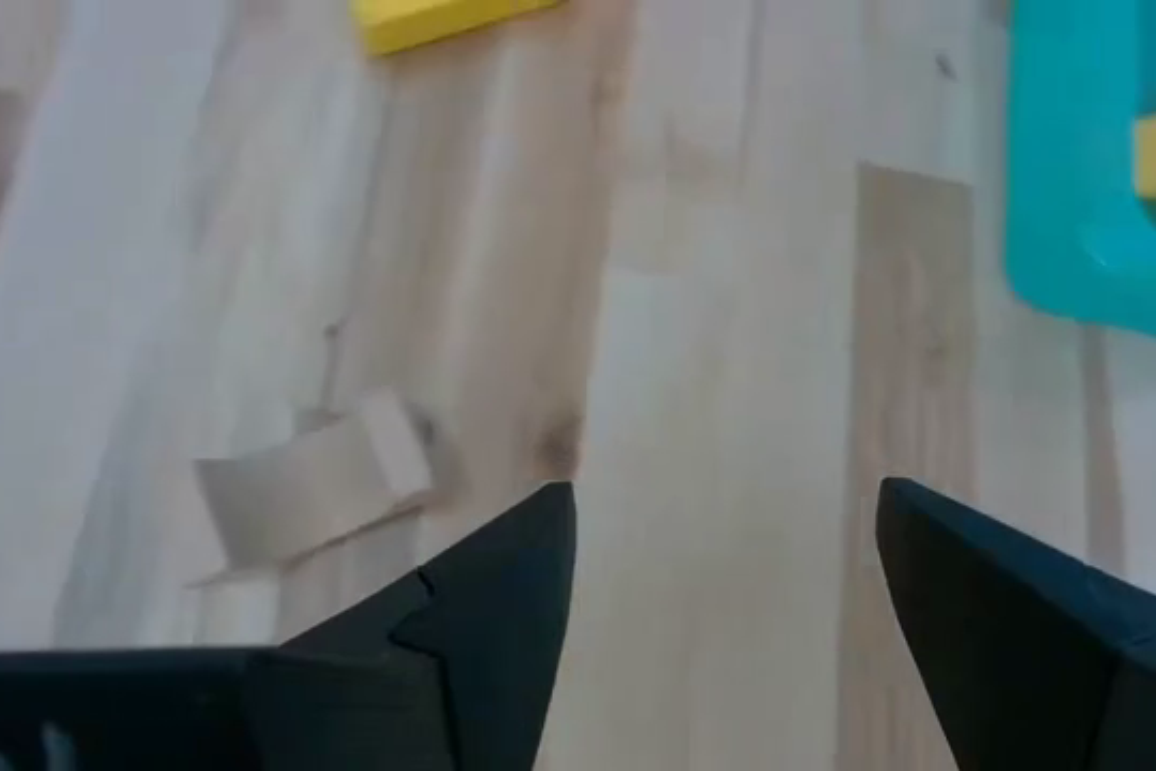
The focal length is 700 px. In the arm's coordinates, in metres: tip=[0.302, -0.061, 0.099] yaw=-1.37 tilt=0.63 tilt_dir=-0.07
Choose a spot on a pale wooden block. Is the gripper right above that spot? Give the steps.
Pale wooden block: pixel (313, 482)
Where the gripper would land: (630, 542)
Offset right in the image ≈ -0.092 m
Offset up in the image ≈ 0.016 m
Image right, in the arm's axes = (cos(yaw), sin(yaw)) = (cos(-1.37), sin(-1.37)) = (0.199, -0.980)
Image up, in the arm's axes = (-sin(yaw), cos(yaw)) = (0.980, 0.199)
Move = offset right × image right + offset up × image up = -0.092 × (0.199, -0.980) + 0.016 × (0.980, 0.199) = (-0.003, 0.093) m
New position = tip + move = (0.302, -0.061) + (-0.003, 0.093) = (0.299, 0.032) m
Distance to move = √((-0.003)² + 0.093²) = 0.093 m
Lined up (within 0.02 m)? 0.093 ≥ 0.02, so no
